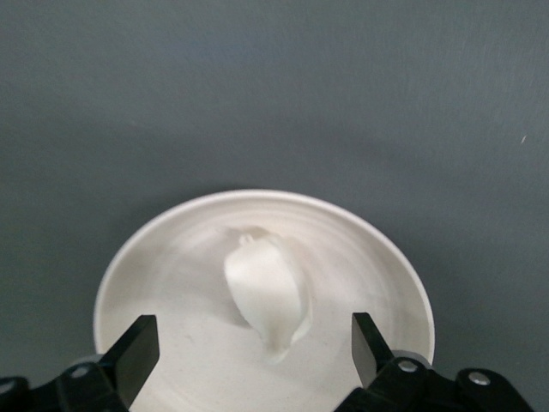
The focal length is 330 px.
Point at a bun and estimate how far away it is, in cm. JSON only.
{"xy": [267, 296], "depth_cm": 19.8}
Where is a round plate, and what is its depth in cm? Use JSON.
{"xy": [172, 249], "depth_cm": 19.1}
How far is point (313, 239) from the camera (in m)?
0.195
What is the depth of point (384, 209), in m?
0.193
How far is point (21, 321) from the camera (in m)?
0.234
